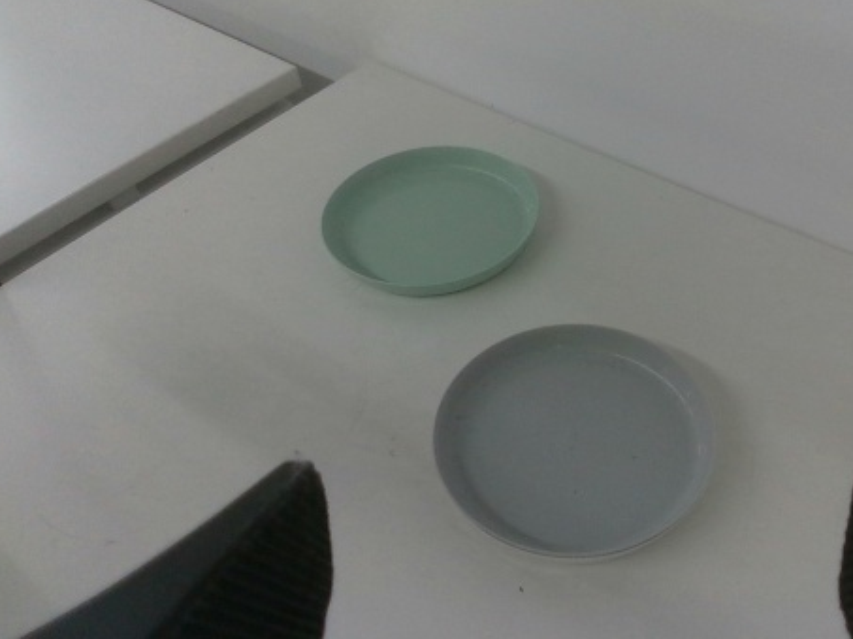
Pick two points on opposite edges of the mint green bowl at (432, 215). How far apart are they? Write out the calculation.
Real span ~ 17.9 cm
Opposite edges: (322, 221), (535, 221)
Span in pixels = 535 - 322 = 213 px
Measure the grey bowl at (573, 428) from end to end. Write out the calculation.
Real span ~ 18.1 cm
Opposite edges: (435, 442), (710, 442)
Span in pixels = 710 - 435 = 275 px
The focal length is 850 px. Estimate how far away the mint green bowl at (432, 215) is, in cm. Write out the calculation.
Distance from the camera = focal length * real span / span in pixels = 850 * 17.9 / 213 = 71.4 cm
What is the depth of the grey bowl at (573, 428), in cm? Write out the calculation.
Distance from the camera = focal length * real span / span in pixels = 850 * 18.1 / 275 = 55.9 cm
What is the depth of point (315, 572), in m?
0.111
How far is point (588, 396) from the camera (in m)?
0.596
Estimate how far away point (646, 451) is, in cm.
56.3
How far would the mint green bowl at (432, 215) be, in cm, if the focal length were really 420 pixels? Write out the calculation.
Distance from the camera = focal length * real span / span in pixels = 420 * 17.9 / 213 = 35.3 cm
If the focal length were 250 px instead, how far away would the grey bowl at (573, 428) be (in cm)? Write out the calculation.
Distance from the camera = focal length * real span / span in pixels = 250 * 18.1 / 275 = 16.5 cm
